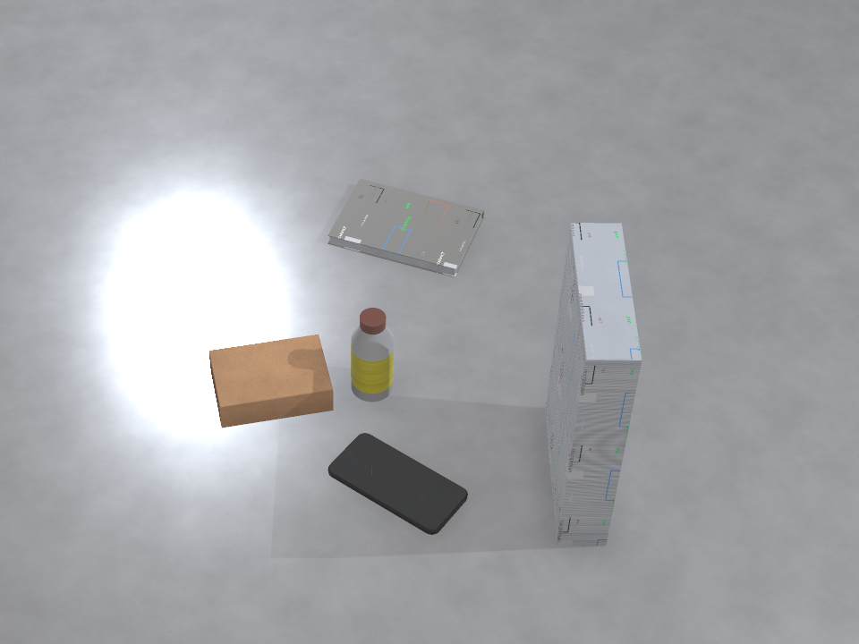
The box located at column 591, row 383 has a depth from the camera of one hundred fifty-five centimetres.
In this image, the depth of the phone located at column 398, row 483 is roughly one hundred seventy-eight centimetres.
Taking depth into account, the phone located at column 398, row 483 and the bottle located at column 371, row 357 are fifteen centimetres apart.
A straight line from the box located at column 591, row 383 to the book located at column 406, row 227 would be fifty-eight centimetres long.
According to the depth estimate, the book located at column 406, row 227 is two hundred six centimetres from the camera.
